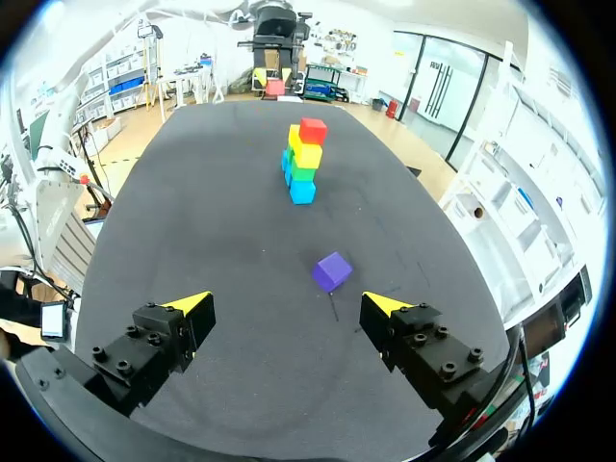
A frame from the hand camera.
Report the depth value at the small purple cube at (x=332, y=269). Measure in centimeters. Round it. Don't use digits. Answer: Twenty-one centimetres
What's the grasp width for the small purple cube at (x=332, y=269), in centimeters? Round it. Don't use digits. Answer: Four centimetres
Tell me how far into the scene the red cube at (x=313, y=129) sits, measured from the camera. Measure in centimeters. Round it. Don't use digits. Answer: Twenty-five centimetres
